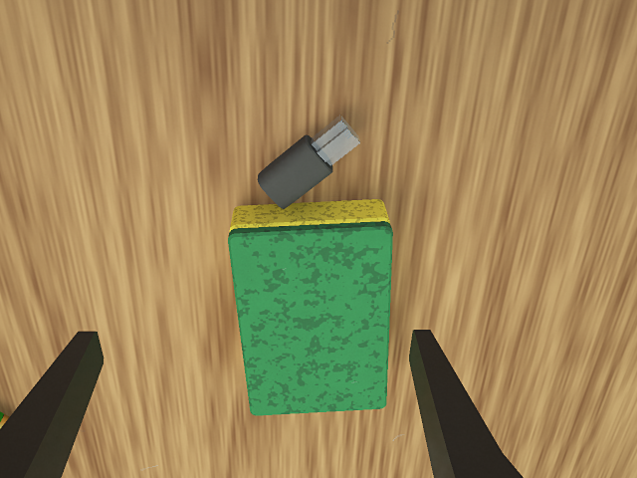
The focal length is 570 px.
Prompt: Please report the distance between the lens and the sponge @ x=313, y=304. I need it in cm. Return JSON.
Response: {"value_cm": 23.4}

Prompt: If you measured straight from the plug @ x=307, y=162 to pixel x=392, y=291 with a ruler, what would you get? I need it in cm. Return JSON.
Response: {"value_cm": 8.1}

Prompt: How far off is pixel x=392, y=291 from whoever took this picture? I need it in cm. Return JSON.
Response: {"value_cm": 26.4}

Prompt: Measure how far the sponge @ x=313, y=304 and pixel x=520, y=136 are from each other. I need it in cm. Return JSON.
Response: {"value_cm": 10.7}

